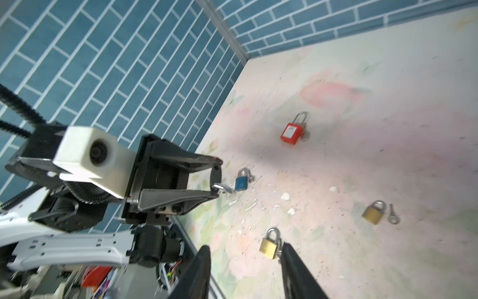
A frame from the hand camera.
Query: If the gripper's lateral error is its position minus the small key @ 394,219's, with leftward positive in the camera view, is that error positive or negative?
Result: Positive
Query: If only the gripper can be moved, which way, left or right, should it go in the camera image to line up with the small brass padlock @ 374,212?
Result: Right
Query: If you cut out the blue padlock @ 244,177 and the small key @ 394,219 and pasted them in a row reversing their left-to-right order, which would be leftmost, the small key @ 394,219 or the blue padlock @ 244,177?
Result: The small key
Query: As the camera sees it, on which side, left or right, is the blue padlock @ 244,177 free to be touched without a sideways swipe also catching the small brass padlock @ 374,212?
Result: Left
